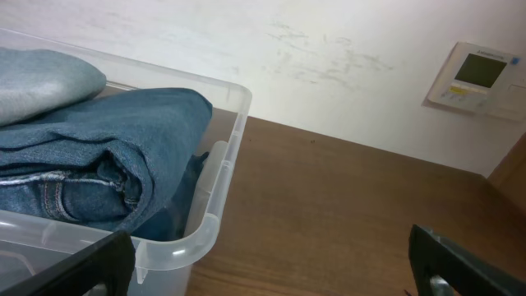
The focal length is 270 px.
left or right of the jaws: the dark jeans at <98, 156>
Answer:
left
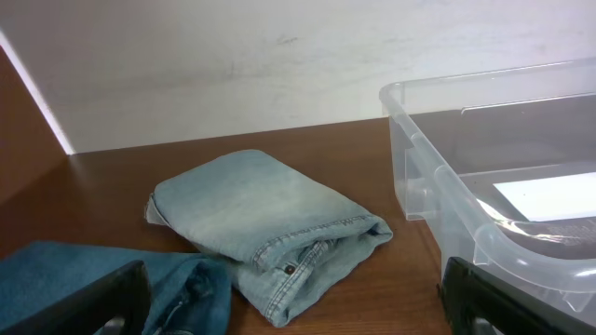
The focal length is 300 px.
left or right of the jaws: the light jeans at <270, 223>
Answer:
left
